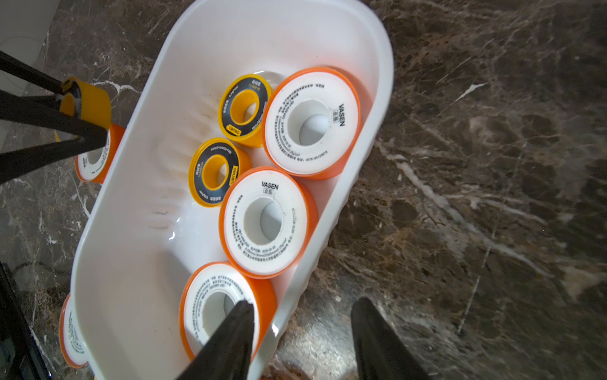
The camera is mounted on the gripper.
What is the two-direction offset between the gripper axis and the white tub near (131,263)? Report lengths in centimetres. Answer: 15.8 cm to the left, then 5.7 cm down
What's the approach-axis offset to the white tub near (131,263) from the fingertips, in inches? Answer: about 3.2 in
